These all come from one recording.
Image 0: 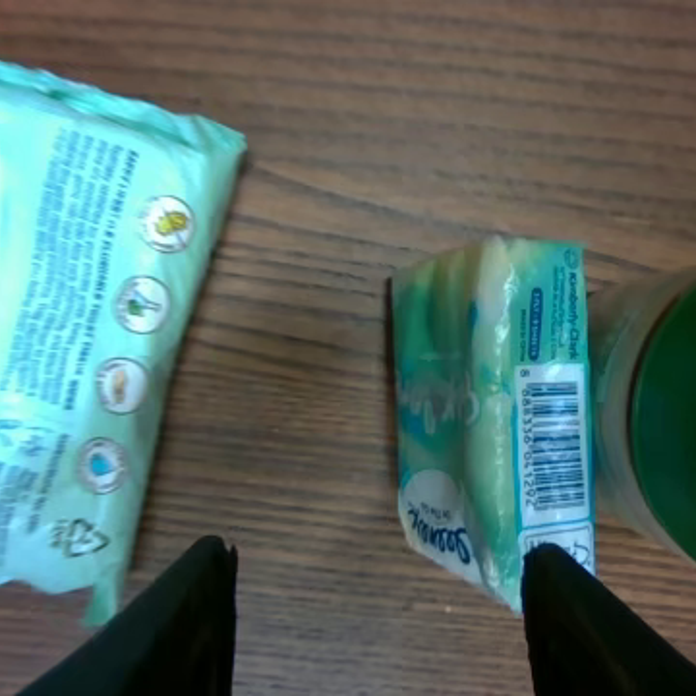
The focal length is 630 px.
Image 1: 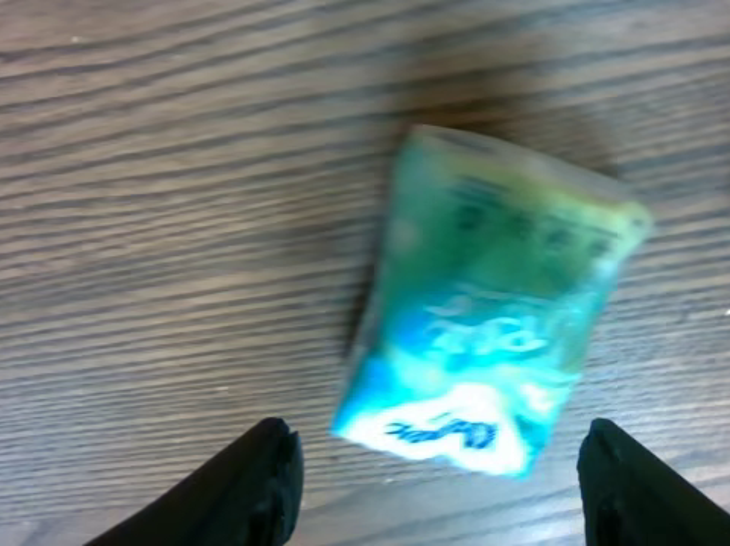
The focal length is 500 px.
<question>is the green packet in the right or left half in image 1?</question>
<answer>Right</answer>
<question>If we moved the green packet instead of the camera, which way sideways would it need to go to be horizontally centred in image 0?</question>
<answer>Left</answer>
